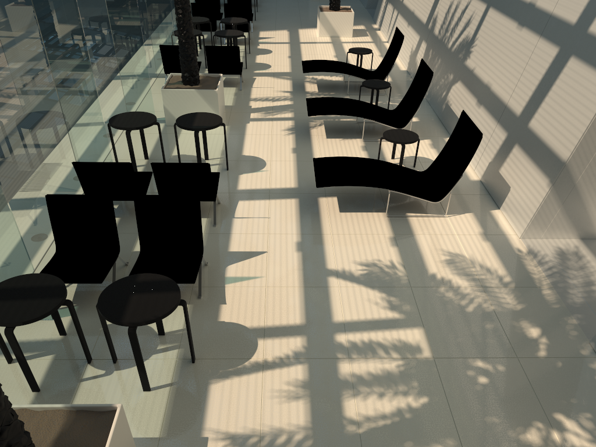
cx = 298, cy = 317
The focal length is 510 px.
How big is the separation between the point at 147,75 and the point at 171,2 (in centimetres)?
570

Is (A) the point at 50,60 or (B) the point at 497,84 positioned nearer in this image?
(A) the point at 50,60

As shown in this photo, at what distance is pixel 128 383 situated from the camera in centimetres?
457

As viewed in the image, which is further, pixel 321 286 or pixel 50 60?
pixel 50 60

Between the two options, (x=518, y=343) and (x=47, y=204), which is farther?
(x=47, y=204)

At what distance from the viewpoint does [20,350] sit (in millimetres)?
4155

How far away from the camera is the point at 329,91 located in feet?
36.5

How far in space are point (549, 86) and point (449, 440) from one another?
5005 mm

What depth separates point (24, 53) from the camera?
18.4ft

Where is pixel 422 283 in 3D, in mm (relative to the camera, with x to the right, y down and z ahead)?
(1429, -391, 5810)

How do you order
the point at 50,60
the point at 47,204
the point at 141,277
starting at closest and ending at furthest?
the point at 141,277, the point at 47,204, the point at 50,60

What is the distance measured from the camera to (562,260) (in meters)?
6.23

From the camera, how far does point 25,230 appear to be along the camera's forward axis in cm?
564

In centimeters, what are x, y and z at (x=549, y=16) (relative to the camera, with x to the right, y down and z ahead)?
(335, -401, 675)

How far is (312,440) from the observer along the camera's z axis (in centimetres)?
414

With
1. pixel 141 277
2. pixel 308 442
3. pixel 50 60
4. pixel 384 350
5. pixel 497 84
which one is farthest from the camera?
pixel 497 84

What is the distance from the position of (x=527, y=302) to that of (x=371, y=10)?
1676cm

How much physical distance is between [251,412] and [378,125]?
7153 mm

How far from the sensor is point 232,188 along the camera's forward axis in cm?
752

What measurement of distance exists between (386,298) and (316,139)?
455 cm

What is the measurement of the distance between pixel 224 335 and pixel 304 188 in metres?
3.36

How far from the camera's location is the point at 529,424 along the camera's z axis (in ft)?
14.2

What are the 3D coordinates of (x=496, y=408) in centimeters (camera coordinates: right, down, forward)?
(173, 79, 444)
